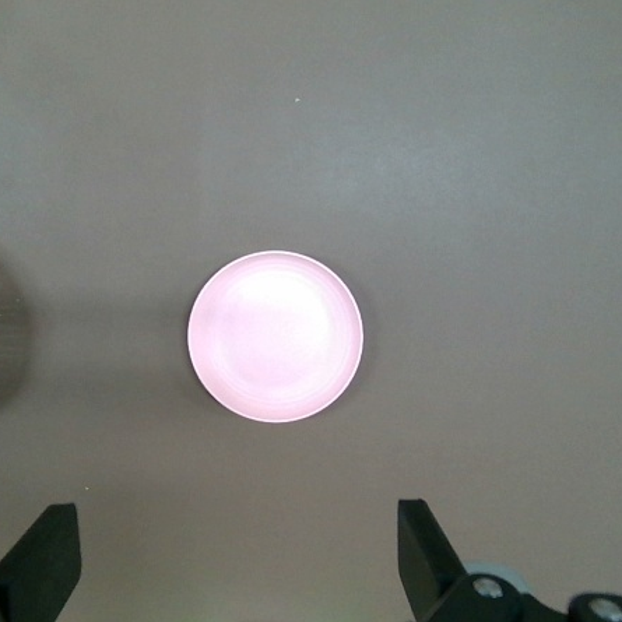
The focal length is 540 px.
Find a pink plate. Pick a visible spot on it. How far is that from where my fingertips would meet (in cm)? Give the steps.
Where the fingertips would meet: at (238, 510), depth ≈ 16.4 cm
Pink plate: at (276, 333), depth ≈ 62.6 cm
Ahead = object depth − fingertip depth = 62.6 − 16.4 = 46.2 cm
Right of the fingertips ≈ 1.3 cm
Down from the fingertips ≈ -3.7 cm
Straight-line distance = √(ahead² + right² + down²) = √(46.2² + 1.3² + (-3.7)²) = 46.4 cm
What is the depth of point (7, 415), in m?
0.66
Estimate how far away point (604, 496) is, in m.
0.65
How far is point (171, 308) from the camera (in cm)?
63.3
